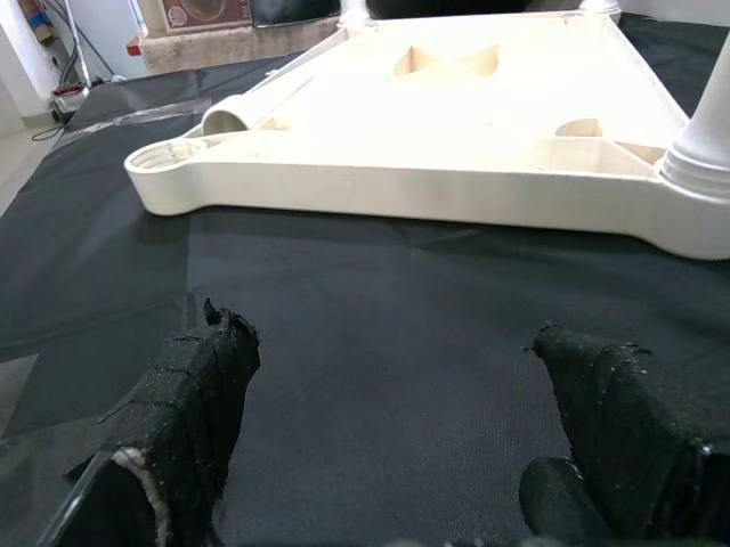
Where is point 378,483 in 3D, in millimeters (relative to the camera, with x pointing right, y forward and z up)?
(2, 156, -71)

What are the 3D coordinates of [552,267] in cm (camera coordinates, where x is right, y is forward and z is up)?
(9.3, 23.9, 0.3)

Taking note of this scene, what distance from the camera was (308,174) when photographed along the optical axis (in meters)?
0.289

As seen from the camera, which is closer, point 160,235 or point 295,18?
point 160,235

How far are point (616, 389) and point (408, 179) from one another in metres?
0.209

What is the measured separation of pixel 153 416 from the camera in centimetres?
6.6

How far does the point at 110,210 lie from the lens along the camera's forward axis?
13.50 inches

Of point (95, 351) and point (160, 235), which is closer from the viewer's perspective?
point (95, 351)

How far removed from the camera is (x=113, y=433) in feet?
0.205

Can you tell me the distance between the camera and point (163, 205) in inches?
12.53

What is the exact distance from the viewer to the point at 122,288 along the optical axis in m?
0.263

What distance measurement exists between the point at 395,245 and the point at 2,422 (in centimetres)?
20.2

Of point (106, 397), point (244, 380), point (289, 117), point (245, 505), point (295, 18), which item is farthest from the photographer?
point (295, 18)

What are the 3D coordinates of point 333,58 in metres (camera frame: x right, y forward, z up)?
(-0.040, 0.495, 0.229)

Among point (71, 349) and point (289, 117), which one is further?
point (289, 117)

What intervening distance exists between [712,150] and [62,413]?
12.48 inches

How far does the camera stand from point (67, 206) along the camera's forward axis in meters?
0.356

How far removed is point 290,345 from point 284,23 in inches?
37.61

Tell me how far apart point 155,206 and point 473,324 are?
0.233m

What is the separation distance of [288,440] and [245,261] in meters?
0.127

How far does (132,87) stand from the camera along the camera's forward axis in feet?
2.109

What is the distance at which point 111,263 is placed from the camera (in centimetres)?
28.4

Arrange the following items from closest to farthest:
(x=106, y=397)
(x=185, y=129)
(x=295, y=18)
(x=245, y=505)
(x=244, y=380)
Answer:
(x=244, y=380)
(x=245, y=505)
(x=106, y=397)
(x=185, y=129)
(x=295, y=18)
